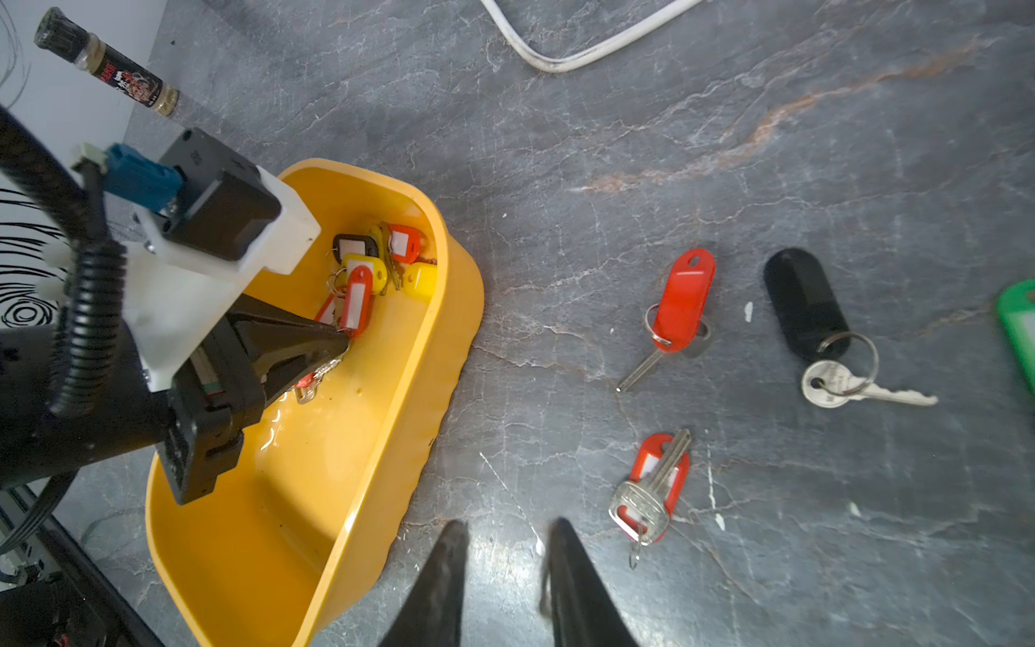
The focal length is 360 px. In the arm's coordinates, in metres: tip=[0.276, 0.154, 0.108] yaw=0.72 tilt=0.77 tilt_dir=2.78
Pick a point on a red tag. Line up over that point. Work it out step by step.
Red tag: pixel (688, 286)
Spot straight below the gripper: (590, 466)
Gap right in the image ≈ 0.051 m
Gap up in the image ≈ 0.081 m
Image right, in the arm's axes = (cos(yaw), sin(yaw)) = (cos(0.72), sin(0.72)) = (0.752, 0.659)
Image up, in the arm's axes = (-sin(yaw), cos(yaw)) = (-0.659, 0.752)
Move = gap right × image right + gap up × image up = 0.051 × (0.752, 0.659) + 0.081 × (-0.659, 0.752) = (-0.015, 0.095) m
Target = tip + move = (0.276, 0.154) + (-0.015, 0.095) = (0.261, 0.249) m
Distance to move = √((-0.015)² + 0.095²) = 0.096 m
Already lined up (within 0.02 m)? 0.096 ≥ 0.02, so no
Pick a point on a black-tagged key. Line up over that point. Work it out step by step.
Black-tagged key: pixel (803, 300)
Spot straight below the gripper: (590, 466)
Gap right in the image ≈ 0.096 m
Gap up in the image ≈ 0.071 m
Image right, in the arm's axes = (cos(yaw), sin(yaw)) = (cos(0.72), sin(0.72)) = (0.752, 0.659)
Image up, in the arm's axes = (-sin(yaw), cos(yaw)) = (-0.659, 0.752)
Move = gap right × image right + gap up × image up = 0.096 × (0.752, 0.659) + 0.071 × (-0.659, 0.752) = (0.025, 0.117) m
Target = tip + move = (0.276, 0.154) + (0.025, 0.117) = (0.301, 0.271) m
Distance to move = √(0.025² + 0.117²) = 0.120 m
Already lined up (within 0.02 m)? 0.120 ≥ 0.02, so no
